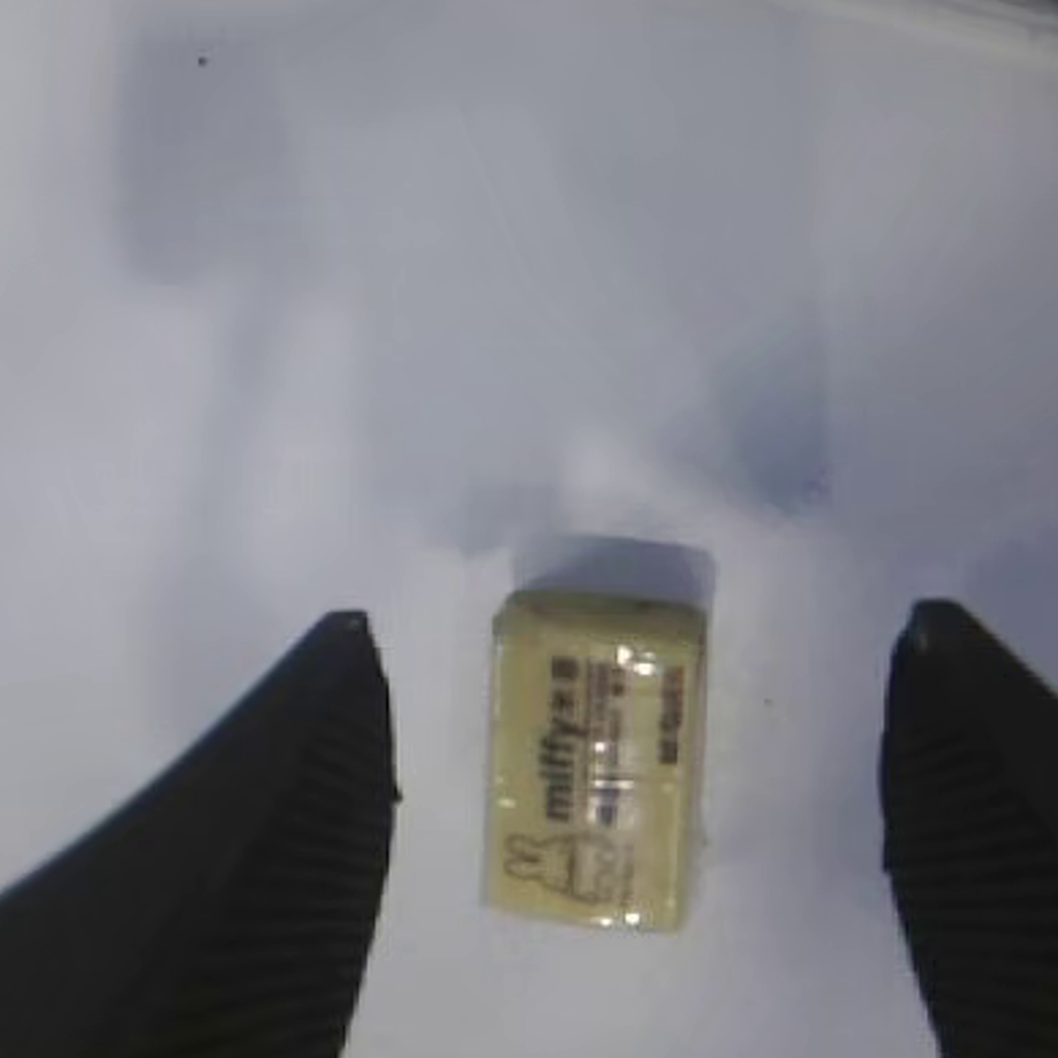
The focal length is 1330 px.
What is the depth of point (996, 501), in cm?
13.8
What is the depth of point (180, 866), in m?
0.077
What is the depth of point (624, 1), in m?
0.136
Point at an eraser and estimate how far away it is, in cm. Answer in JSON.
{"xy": [594, 754], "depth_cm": 13.7}
